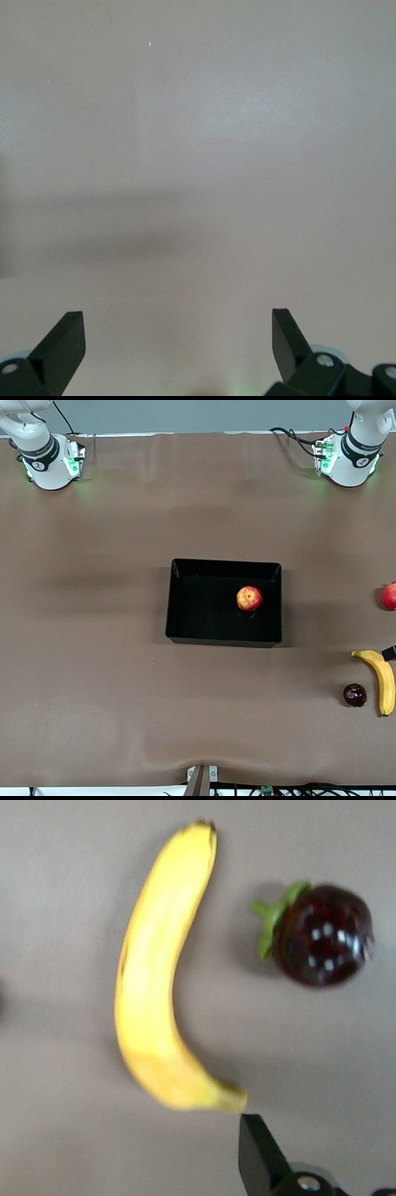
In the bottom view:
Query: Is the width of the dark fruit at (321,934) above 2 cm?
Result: yes
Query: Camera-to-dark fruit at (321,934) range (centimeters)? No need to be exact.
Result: Roughly 23 cm.
